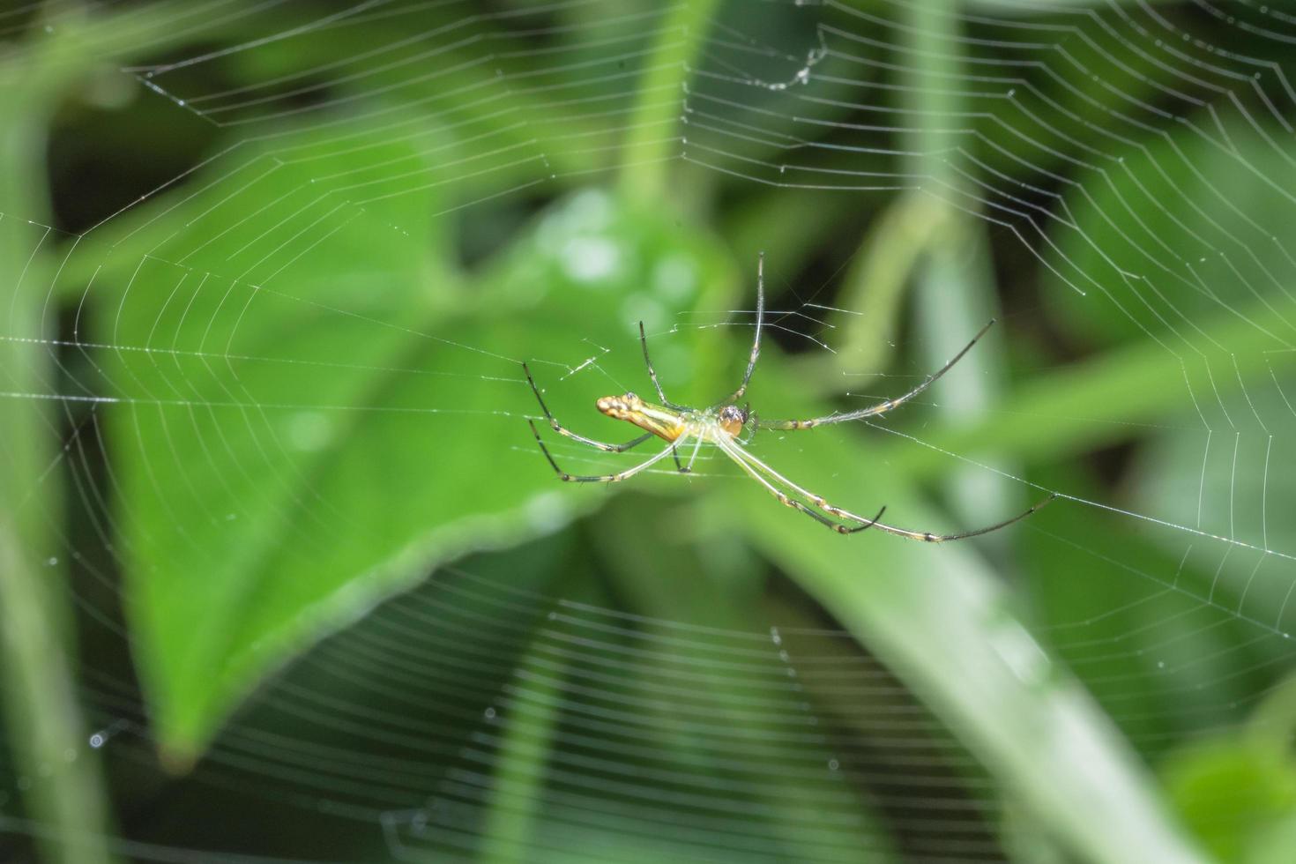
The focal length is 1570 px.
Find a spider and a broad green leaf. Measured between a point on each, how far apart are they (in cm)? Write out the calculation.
Spider: pixel (733, 439), depth: about 13.9 cm
Broad green leaf: pixel (341, 398), depth: about 12.1 cm
Offset across the image: about 3.1 cm
Depth offset = 13.9 - 12.1 = 1.8 cm
Total distance = sqrt(offset across the image^2 + depth offset^2) = sqrt(3.1^2 + 1.8^2) = 3.6 cm
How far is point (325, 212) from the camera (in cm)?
12.4
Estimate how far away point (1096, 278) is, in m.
0.13
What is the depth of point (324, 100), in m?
0.14
